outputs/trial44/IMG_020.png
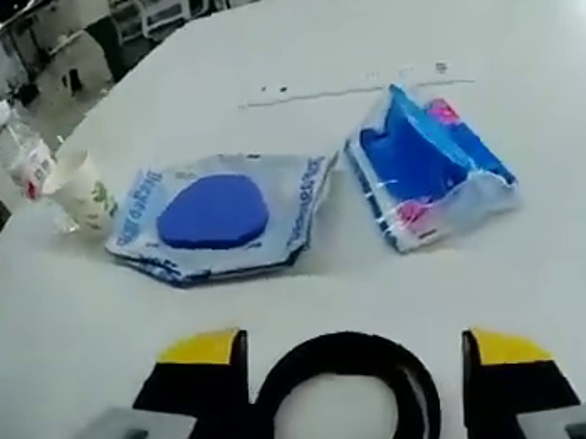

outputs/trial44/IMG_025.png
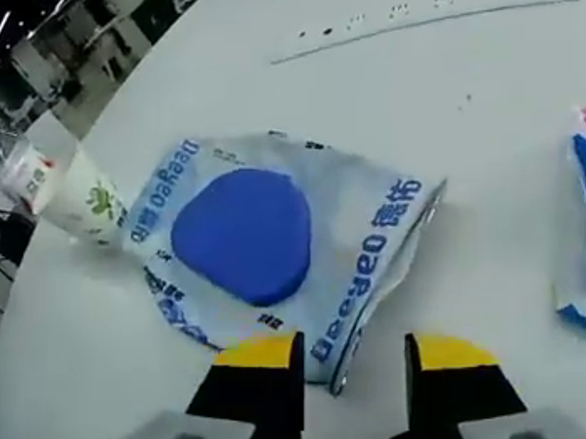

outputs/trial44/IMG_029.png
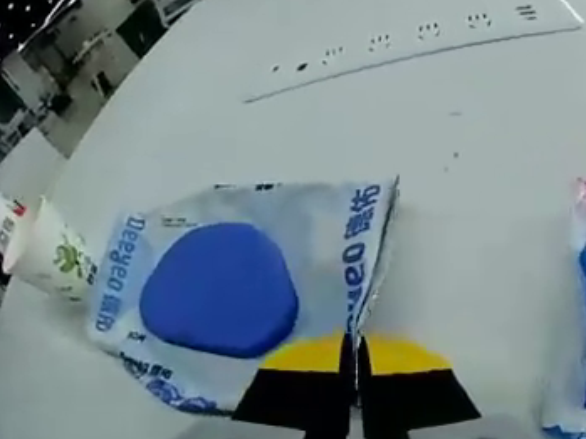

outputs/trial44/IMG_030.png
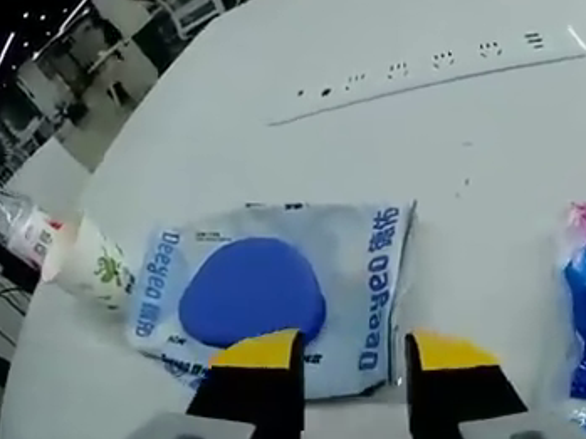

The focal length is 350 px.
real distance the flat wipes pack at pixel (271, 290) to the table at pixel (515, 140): 172 mm
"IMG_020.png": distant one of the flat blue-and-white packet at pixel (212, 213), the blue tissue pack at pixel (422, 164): the flat blue-and-white packet
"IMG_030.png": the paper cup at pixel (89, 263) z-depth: 249 mm
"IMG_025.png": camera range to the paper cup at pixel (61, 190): 227 mm
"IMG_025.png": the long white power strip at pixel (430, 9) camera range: 244 mm
